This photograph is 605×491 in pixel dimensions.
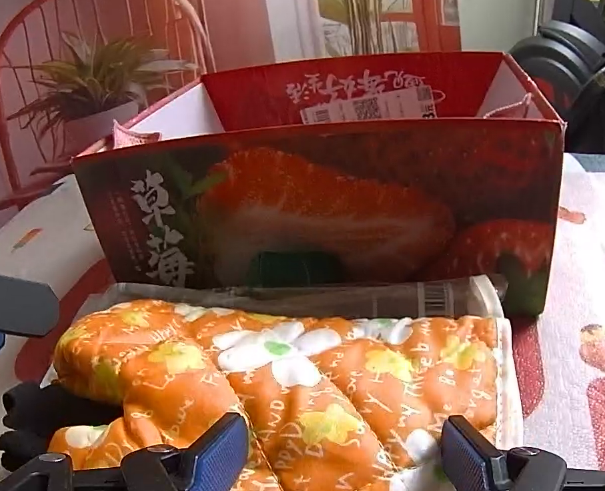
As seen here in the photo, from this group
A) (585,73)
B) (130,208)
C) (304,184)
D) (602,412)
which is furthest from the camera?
(585,73)

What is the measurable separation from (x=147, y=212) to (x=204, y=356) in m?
0.17

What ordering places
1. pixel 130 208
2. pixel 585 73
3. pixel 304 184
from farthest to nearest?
pixel 585 73 > pixel 130 208 > pixel 304 184

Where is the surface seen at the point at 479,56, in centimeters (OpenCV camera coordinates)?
(15.8, -17.9, 41.8)

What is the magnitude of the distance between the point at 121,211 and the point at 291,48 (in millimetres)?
650

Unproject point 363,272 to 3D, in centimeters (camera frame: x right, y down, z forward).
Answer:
(3.7, 1.6, 30.2)

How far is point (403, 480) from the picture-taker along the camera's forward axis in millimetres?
126

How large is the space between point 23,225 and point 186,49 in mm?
423

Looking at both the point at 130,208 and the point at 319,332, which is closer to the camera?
the point at 319,332

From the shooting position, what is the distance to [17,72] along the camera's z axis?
0.75m

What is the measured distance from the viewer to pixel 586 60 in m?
0.89

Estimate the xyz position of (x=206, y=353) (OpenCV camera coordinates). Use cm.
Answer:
(-3.4, 3.7, 17.1)

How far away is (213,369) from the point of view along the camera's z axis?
16.4 centimetres

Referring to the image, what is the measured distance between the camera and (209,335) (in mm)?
182

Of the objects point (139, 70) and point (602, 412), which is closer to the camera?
point (602, 412)

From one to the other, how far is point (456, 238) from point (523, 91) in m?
0.13

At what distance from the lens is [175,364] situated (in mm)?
162

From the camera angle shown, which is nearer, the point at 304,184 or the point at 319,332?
the point at 319,332

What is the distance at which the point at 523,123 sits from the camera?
233 millimetres

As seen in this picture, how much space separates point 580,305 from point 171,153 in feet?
0.91

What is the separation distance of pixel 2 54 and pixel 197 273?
0.70m

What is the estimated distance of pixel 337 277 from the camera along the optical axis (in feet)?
1.00

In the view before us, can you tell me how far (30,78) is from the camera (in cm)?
75.9
